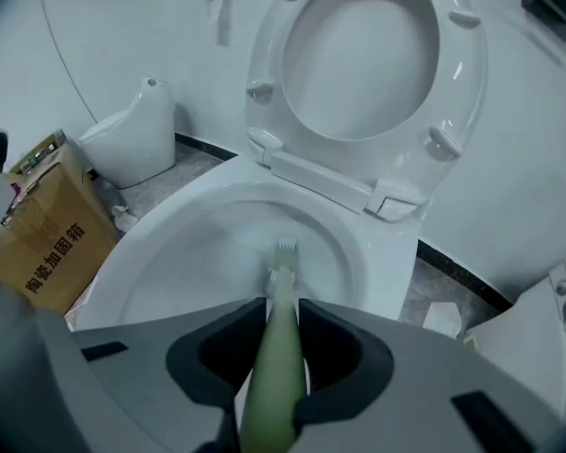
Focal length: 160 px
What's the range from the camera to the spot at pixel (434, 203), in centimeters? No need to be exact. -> The depth is 48 cm.
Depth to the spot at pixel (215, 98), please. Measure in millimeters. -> The camera is 745 mm from the spot at pixel (215, 98).
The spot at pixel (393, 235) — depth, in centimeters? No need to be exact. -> I'd say 22 cm.
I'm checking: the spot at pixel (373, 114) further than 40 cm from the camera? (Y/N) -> N
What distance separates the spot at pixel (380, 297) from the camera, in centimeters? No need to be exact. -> Close to 16 cm.
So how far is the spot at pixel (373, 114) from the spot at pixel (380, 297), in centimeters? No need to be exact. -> approx 26 cm
